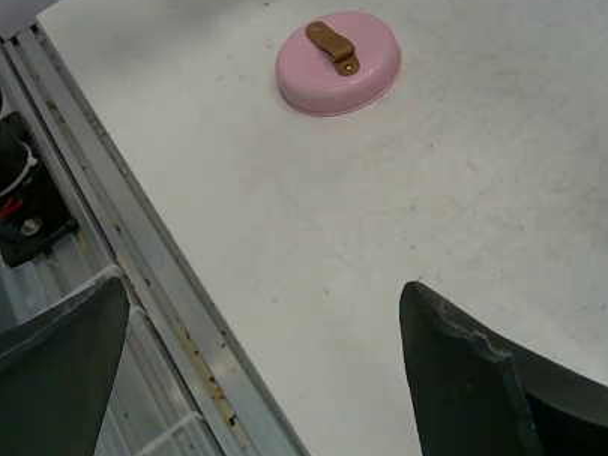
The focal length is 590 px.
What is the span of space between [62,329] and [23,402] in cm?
1.9

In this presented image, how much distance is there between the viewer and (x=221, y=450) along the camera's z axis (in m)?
0.374

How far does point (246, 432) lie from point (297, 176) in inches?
7.84

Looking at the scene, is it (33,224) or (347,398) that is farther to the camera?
(33,224)

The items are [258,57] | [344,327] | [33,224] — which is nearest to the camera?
[344,327]

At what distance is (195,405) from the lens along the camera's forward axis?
39.6 cm

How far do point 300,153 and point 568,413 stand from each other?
42.1 cm

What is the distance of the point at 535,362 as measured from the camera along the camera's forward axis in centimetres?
9.4

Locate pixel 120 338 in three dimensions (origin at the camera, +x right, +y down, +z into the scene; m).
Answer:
(-0.045, 0.027, 0.143)

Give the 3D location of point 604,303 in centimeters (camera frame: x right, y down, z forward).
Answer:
(17.8, 4.5, 35.1)

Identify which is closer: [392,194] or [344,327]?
[344,327]

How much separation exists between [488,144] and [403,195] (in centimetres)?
7.4

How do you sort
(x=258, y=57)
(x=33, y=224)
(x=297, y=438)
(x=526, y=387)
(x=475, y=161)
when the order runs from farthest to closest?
(x=258, y=57) > (x=33, y=224) > (x=475, y=161) > (x=297, y=438) > (x=526, y=387)

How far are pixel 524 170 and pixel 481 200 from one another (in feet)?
0.126

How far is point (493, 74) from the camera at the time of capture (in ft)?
1.544

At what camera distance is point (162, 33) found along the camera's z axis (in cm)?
62.9

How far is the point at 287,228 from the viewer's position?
0.444 metres

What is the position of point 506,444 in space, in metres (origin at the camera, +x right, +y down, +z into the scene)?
(0.027, 0.029, 0.080)

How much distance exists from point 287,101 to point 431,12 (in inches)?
6.06

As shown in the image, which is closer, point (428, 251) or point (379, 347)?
point (379, 347)

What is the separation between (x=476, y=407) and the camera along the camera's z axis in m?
0.092

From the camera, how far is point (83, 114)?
0.599 m

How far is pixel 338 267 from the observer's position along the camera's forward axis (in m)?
0.413
